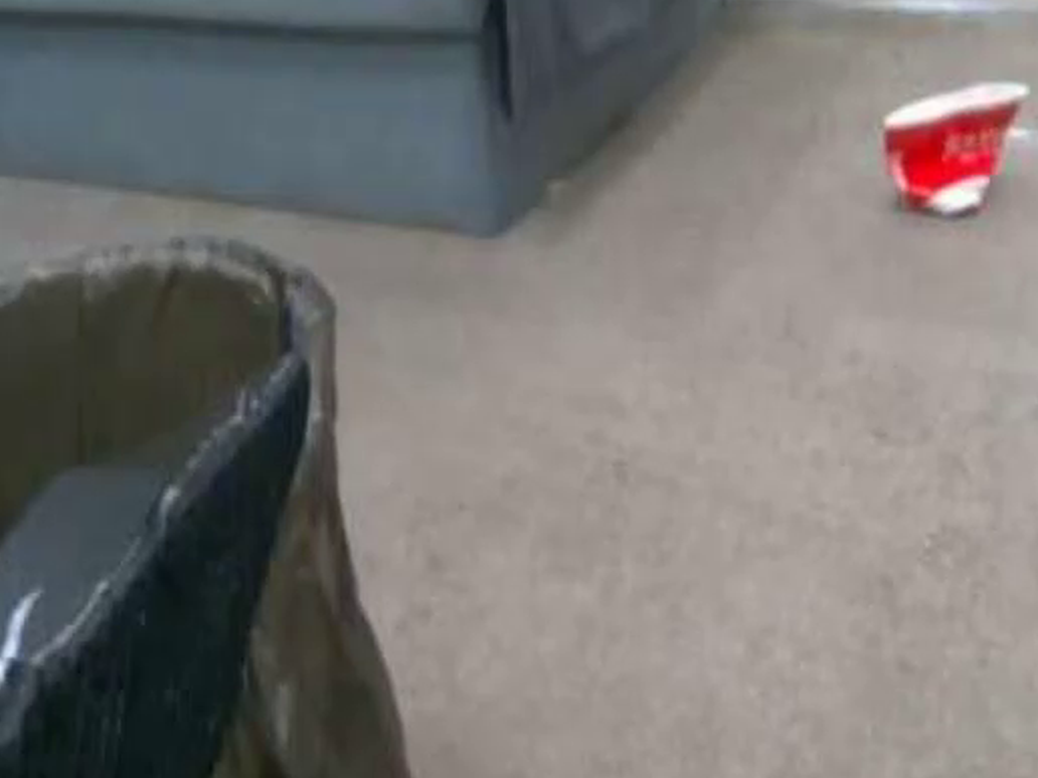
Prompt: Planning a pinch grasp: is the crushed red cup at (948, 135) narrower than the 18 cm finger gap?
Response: Yes

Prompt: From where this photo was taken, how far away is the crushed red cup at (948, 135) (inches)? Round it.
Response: 38 in

